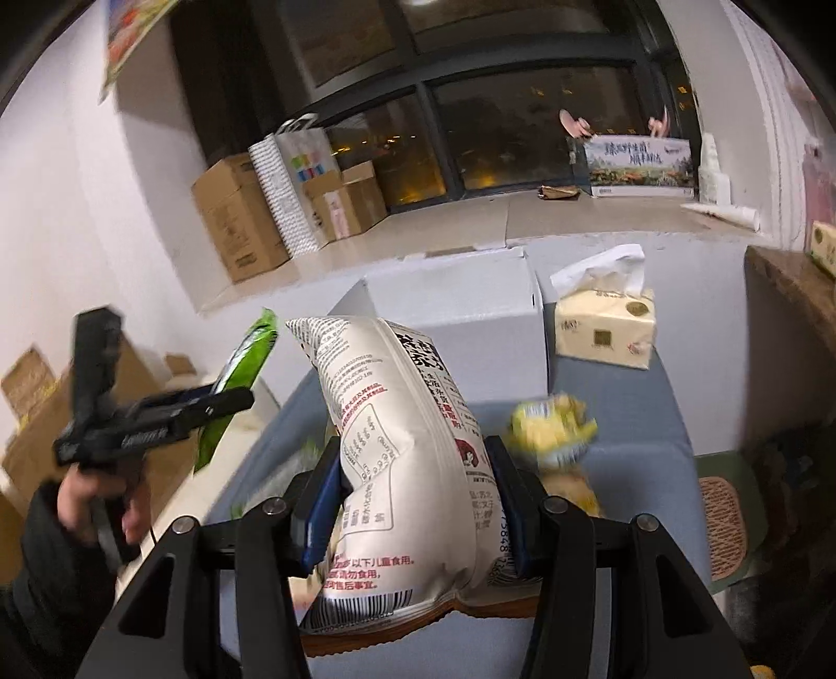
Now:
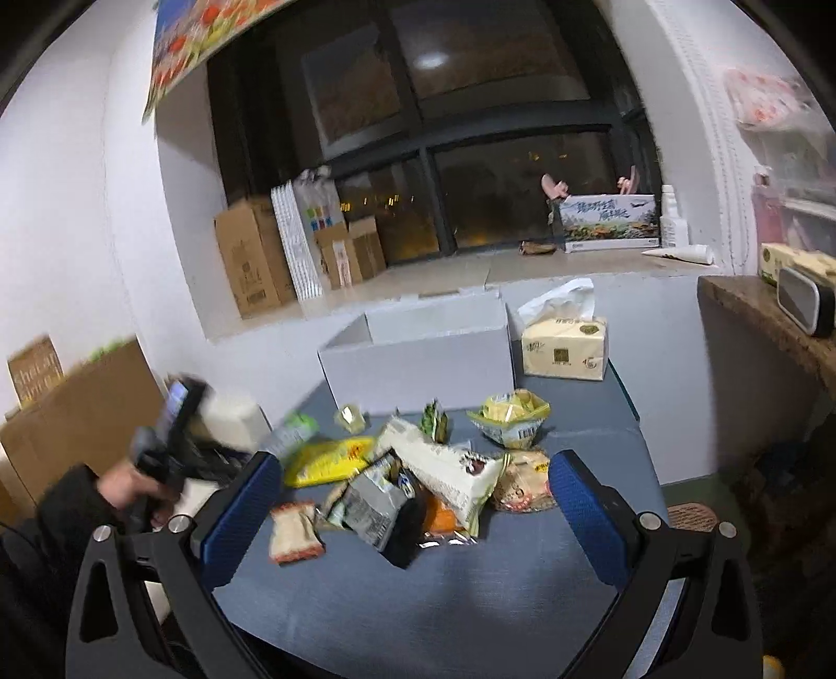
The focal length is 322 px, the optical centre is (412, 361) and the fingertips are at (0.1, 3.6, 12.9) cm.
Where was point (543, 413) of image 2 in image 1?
[589, 434]
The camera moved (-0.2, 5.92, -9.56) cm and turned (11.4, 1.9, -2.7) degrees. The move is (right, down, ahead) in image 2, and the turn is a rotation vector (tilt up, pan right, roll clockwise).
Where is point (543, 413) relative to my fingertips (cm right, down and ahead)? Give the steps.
Same point in image 1: (589, 434)
Lens distortion: large, but it has little effect on this depth
Without the rotation = (589, 434) rotated by (-11.4, -1.9, 2.7) degrees = (582, 512)
Shift in y = 512 - 413 = 99 px
Pixels from centre = 512 - 361 = 151 px
Depth = (focal length * move down - pixels from centre * move ahead) / shift = (322 * 5.92 - 151 * (-9.56)) / 99 = (1906.24 - (-1443.56)) / 99 = 3349.8 / 99 = 33.8 cm
Right of the camera ~ 14.8 cm
Down from the camera ~ 5.9 cm
Offset = (right, down, depth) - fingertips = (14.8, 5.9, 33.8) - (0.1, 3.6, 12.9) = (14.7, 2.3, 20.9) cm
Would the fingertips close on that exact spot? no
